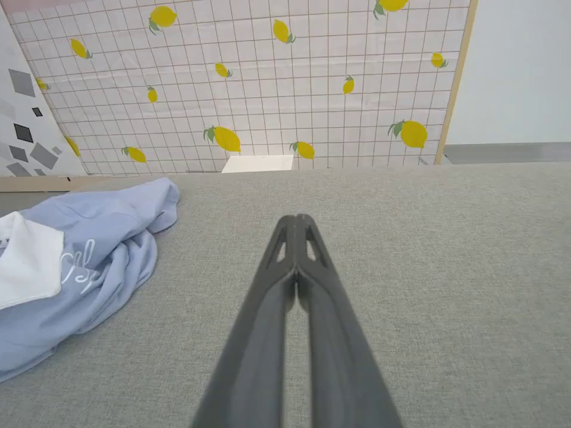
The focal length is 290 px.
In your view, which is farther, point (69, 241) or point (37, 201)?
point (37, 201)

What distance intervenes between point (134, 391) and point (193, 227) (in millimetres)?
173

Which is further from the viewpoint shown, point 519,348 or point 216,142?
point 216,142

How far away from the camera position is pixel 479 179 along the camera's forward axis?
373 millimetres

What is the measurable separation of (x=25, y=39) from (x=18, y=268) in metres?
0.88

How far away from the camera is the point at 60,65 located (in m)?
0.79

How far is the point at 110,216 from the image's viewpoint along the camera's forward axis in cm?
29.1

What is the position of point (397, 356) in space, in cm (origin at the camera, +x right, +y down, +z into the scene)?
(7.9, 10.0, 20.9)

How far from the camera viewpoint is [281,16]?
678 millimetres

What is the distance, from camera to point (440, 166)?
40.7 centimetres

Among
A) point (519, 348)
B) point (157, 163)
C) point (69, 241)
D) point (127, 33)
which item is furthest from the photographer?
point (157, 163)

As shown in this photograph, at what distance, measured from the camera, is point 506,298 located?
0.23 m

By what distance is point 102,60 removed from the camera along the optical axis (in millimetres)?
774

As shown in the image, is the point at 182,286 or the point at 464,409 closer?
the point at 464,409

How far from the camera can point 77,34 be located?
2.409 ft

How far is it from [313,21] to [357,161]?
39.9cm

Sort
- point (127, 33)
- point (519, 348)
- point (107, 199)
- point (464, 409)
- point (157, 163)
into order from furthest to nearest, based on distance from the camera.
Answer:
1. point (157, 163)
2. point (127, 33)
3. point (107, 199)
4. point (519, 348)
5. point (464, 409)

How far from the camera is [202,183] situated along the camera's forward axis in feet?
1.37

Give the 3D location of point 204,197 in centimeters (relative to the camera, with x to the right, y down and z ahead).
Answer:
(-10.8, -2.2, 38.8)

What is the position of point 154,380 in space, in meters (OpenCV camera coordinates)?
(-0.095, 0.121, 0.213)

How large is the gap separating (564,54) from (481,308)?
40.54 inches

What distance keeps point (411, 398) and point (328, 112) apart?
742mm

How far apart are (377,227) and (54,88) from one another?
3.338ft
